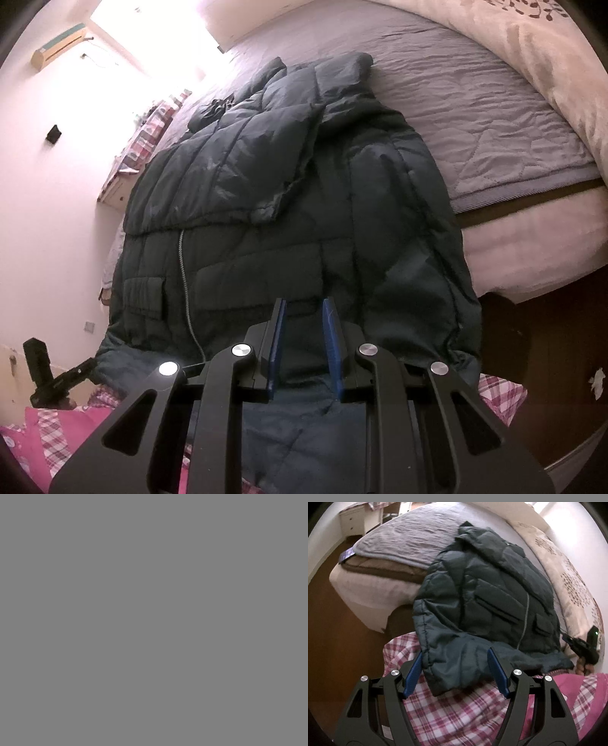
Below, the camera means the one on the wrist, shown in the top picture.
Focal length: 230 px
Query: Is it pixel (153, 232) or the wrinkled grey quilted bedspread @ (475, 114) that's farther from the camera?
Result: Pixel (153, 232) is further away.
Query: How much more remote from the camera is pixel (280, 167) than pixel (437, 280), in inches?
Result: by 2.4 inches
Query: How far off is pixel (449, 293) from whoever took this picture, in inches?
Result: Close to 5.2 inches.
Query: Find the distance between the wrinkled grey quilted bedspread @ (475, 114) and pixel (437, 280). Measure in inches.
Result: They're about 7.4 inches apart.
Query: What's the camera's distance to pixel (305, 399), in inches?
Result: The depth is 5.7 inches.
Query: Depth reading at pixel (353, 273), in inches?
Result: Roughly 6.7 inches.
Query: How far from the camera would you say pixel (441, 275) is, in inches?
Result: Around 5.4 inches.
